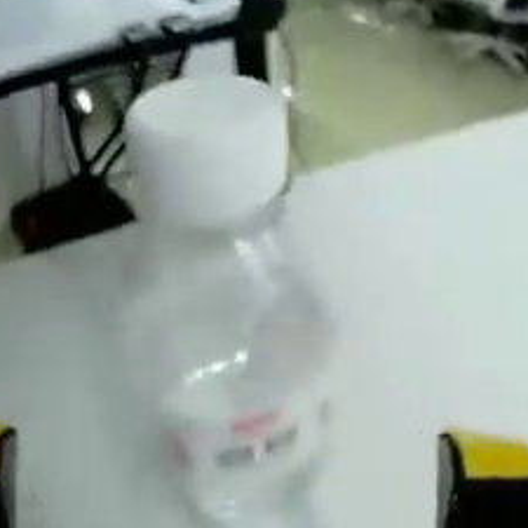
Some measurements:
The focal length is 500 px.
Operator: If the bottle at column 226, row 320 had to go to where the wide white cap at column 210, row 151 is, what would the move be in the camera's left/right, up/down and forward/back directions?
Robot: left by 0.3 centimeters, up by 3.5 centimeters and back by 2.1 centimeters
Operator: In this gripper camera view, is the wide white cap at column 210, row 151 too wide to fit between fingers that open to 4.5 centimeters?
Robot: nope
